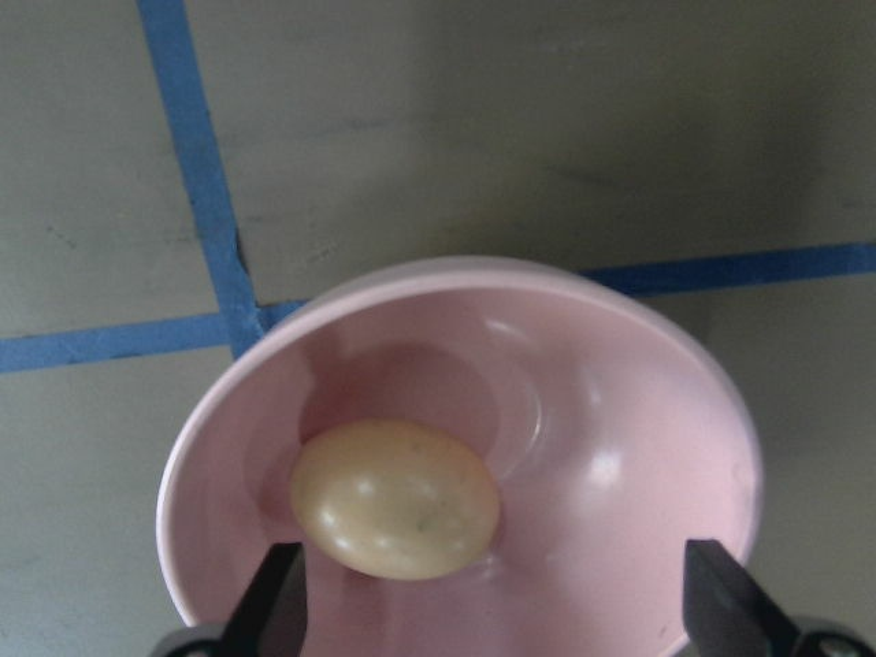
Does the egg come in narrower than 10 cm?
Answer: yep
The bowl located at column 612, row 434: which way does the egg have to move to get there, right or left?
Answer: right
